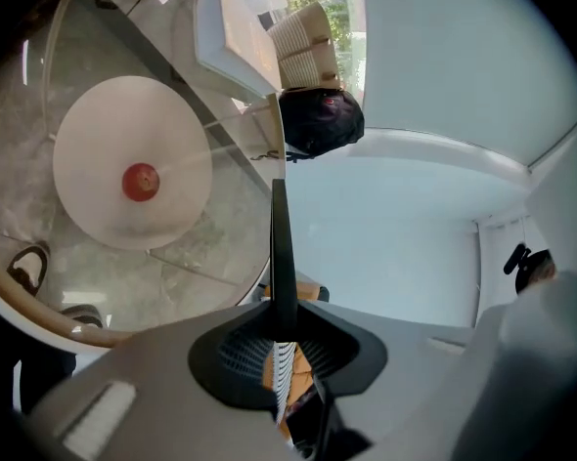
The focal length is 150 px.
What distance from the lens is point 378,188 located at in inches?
37.37

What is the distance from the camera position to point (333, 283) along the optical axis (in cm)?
154.8

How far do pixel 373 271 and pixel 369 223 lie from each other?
0.53 meters

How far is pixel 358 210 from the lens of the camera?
137.2 centimetres

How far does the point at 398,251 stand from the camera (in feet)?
4.56

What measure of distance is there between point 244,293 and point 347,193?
42.19 inches

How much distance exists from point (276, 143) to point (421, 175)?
91.1 cm

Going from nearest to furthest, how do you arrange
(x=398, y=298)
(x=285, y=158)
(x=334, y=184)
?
1. (x=285, y=158)
2. (x=334, y=184)
3. (x=398, y=298)

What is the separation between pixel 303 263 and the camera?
1689mm

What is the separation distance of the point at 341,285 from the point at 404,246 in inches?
32.59

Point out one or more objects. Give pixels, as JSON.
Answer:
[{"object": "small red ball", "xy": [140, 183]}, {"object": "round base disc", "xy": [94, 169]}]

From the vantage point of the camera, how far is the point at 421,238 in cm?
132.7

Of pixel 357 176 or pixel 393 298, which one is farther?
pixel 393 298

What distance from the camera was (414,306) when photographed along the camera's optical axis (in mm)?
1228

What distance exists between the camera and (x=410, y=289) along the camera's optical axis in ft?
4.19

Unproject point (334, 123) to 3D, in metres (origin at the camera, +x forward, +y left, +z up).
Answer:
(0.447, -0.167, 0.385)

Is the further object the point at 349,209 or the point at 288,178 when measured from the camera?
the point at 349,209

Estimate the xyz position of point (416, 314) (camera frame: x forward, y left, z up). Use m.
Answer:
(1.200, -1.424, -0.949)
